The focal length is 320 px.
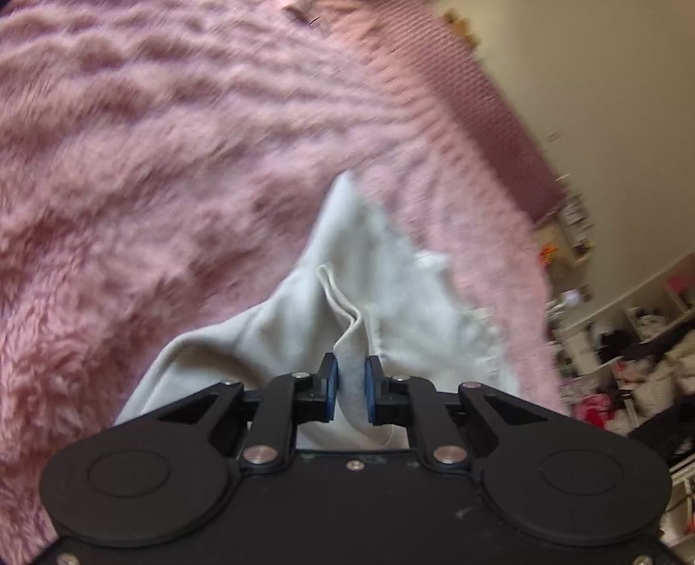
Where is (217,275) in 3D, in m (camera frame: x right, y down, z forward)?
(-0.082, -0.002, 0.177)

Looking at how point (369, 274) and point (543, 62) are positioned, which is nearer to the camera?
point (369, 274)

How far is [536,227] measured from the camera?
186.1 centimetres

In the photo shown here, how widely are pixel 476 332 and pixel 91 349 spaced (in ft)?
1.454

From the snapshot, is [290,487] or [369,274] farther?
[369,274]

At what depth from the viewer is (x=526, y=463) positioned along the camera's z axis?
0.051m

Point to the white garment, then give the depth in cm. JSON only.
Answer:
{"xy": [304, 322], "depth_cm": 18.5}

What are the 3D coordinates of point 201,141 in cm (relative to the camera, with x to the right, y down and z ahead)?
(-11.7, -10.5, 20.5)

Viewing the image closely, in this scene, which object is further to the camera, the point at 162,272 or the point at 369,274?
the point at 369,274

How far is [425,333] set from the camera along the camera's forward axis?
1.042ft

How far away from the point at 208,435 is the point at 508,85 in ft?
7.509

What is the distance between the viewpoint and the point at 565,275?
80.23 inches

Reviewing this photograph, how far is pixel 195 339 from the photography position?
138 millimetres

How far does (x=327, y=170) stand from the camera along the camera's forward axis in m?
0.321

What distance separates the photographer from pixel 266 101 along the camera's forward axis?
0.309 m

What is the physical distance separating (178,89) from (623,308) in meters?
3.382

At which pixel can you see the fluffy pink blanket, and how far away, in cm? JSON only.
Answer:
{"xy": [174, 152], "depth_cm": 18.0}

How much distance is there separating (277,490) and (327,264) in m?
0.196

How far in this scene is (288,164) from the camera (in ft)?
0.898
